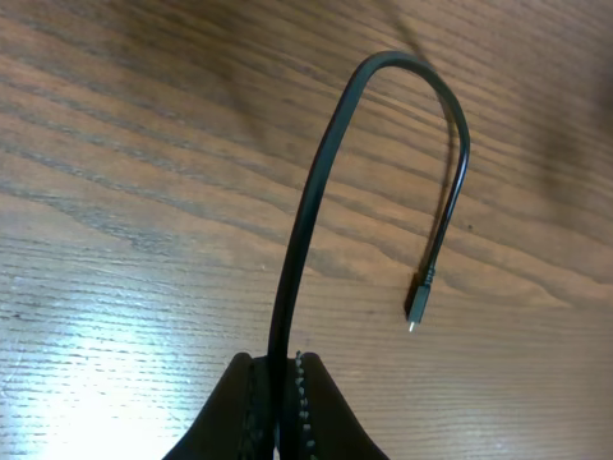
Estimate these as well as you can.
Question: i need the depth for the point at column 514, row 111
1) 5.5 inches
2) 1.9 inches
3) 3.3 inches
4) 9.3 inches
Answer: 4

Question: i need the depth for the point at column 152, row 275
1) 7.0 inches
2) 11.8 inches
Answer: 1

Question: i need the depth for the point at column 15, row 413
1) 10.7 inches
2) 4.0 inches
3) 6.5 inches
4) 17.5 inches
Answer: 3

